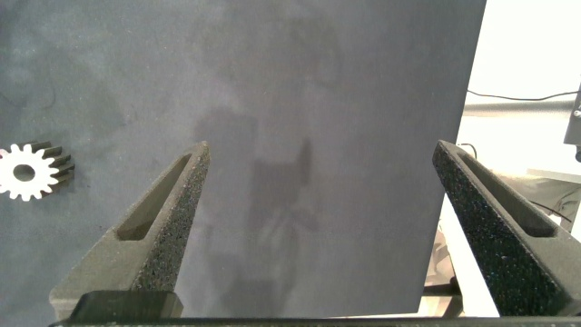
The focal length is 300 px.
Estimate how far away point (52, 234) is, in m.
0.294
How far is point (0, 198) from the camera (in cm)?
27.8
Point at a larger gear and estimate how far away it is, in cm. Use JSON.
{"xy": [34, 168], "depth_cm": 25.2}
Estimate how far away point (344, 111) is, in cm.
34.6
